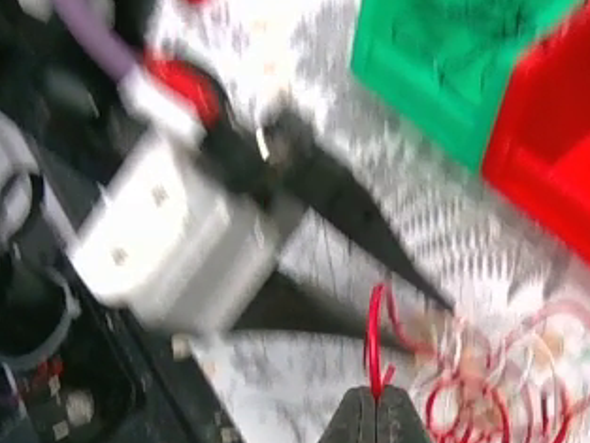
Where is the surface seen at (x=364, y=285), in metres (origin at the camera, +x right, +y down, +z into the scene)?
(0.040, 0.036, 0.418)

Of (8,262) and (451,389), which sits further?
(8,262)

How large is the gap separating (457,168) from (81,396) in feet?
0.88

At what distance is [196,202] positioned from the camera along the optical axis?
0.20 m

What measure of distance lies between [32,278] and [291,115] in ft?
0.89

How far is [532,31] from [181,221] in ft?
0.74

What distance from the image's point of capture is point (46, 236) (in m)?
0.55

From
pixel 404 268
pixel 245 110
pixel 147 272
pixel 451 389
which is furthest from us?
pixel 245 110

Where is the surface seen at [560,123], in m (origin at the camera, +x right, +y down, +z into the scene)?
(0.138, -0.051, 0.379)

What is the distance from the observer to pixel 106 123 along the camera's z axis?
11.25 inches

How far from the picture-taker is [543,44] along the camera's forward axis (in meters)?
0.34

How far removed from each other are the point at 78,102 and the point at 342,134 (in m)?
0.23

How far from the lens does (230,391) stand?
1.382 feet

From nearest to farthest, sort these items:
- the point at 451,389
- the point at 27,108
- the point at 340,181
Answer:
the point at 340,181 < the point at 27,108 < the point at 451,389

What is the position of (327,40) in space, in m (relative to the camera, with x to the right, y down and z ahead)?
(0.024, -0.124, 0.532)

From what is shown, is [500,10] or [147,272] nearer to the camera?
[147,272]

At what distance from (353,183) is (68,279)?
0.31 meters

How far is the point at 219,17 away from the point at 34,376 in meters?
0.30

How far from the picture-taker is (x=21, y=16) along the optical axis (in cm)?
25.9

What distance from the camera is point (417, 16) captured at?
0.45 meters

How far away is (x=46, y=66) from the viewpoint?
27.0 centimetres

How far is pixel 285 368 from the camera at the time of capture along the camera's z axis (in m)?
0.41

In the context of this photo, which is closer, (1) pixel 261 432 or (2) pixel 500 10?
(1) pixel 261 432
